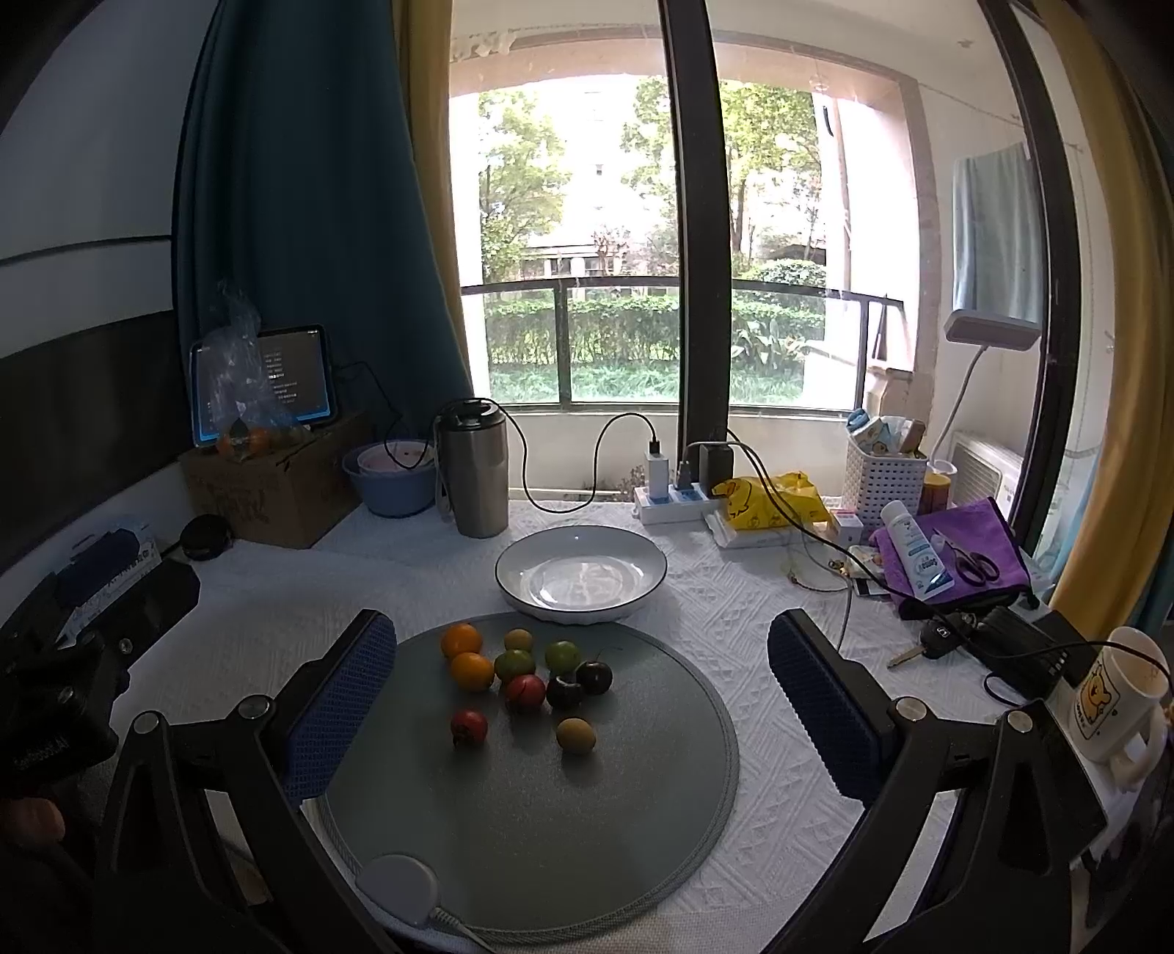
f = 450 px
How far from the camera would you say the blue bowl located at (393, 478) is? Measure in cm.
The blue bowl located at (393, 478) is at a depth of 57.9 cm.
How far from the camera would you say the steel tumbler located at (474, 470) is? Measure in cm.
The steel tumbler located at (474, 470) is at a depth of 54.7 cm.
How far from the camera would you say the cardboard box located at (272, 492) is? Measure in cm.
The cardboard box located at (272, 492) is at a depth of 49.9 cm.
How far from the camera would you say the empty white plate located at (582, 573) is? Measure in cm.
The empty white plate located at (582, 573) is at a depth of 49.0 cm.
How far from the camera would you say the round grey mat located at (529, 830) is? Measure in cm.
The round grey mat located at (529, 830) is at a depth of 21.9 cm.
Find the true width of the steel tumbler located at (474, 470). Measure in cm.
To grasp the steel tumbler located at (474, 470), the gripper must open about 9.2 cm.
